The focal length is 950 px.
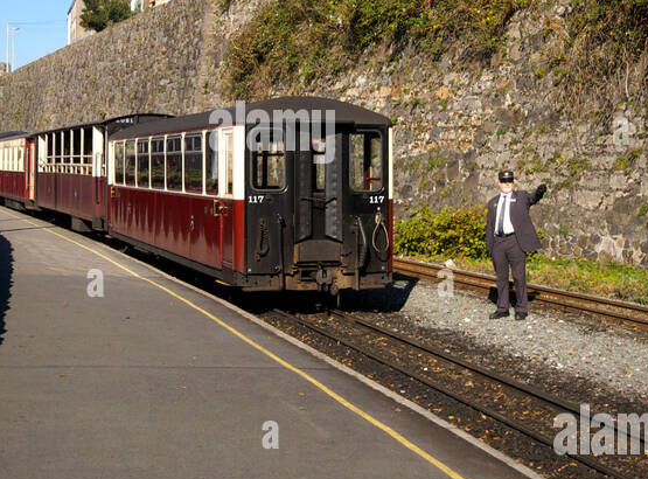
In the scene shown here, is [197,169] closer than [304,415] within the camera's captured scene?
No

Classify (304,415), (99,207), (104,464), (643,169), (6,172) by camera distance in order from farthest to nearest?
(6,172)
(99,207)
(643,169)
(304,415)
(104,464)

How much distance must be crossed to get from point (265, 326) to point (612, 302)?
16.8 feet

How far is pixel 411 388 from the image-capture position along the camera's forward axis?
10.5 m

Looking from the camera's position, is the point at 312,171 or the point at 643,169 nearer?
the point at 312,171

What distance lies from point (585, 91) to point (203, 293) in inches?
350

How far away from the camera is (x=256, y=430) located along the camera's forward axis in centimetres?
848

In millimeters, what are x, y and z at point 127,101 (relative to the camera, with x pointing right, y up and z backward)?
(-10043, 7074, -47633)

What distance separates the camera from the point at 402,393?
1028 cm

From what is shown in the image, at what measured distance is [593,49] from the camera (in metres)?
19.4

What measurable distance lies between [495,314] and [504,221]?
4.65ft

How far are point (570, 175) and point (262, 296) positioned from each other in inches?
276

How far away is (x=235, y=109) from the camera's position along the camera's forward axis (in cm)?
1467

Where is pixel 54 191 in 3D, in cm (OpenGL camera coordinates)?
(-892, 160, -3082)

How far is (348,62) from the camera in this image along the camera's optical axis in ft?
91.3

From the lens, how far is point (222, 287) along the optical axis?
1819 cm

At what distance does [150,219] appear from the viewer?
19.2 meters

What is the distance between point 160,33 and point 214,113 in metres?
30.4

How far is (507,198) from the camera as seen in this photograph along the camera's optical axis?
45.2 ft

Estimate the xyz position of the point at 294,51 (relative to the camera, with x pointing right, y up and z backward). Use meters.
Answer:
(-0.97, 6.14, -30.73)

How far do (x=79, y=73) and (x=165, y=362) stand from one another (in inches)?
1923

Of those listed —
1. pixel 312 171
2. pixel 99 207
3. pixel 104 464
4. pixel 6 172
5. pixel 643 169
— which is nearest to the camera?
pixel 104 464

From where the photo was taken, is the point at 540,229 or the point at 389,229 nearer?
the point at 389,229
